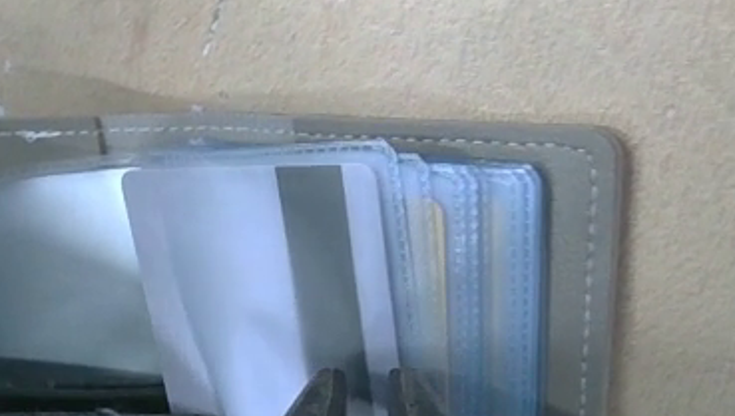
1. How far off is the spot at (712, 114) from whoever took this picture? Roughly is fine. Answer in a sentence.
The camera is 13 cm from the spot at (712, 114).
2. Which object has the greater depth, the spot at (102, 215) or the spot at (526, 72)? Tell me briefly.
The spot at (102, 215), I'd say.
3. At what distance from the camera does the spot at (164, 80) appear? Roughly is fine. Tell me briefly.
Roughly 17 cm from the viewpoint.
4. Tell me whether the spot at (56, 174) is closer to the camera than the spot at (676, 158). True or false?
False.
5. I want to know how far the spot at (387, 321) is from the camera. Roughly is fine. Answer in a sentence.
It's 15 cm away.
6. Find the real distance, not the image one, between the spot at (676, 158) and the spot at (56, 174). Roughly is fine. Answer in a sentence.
It comes to 11 cm.
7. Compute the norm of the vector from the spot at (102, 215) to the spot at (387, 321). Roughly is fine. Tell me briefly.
About 6 cm.
